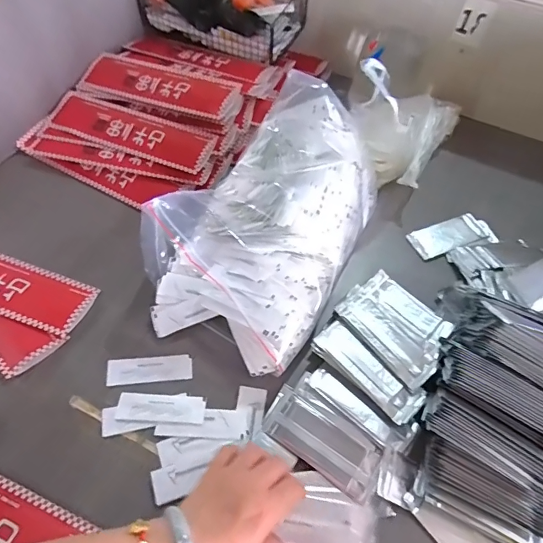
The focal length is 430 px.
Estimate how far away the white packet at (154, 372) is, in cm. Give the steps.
Edges: (106, 374), (192, 366)
True span ≈ 9.8 cm
Apparent span = √((192 − 106)² + (374 − 366)²) = 86 px
Depth = focal length × true span ÷ apparent span = 430 × 9.8 ÷ 86 = 49.0 cm
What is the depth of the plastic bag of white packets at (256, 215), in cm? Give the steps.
Edges: (295, 70), (159, 336)
True span ≈ 37.3 cm
Apparent span = √((295 − 159)² + (336 − 70)²) = 299 px
Depth = focal length × true span ÷ apparent span = 430 × 37.3 ÷ 299 = 53.6 cm
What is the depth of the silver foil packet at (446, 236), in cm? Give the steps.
Edges: (411, 246), (488, 226)
True span ≈ 11.6 cm
Apparent span = √((488 − 411)² + (246 − 226)²) = 80 px
Depth = focal length × true span ÷ apparent span = 430 × 11.6 ÷ 80 = 62.4 cm
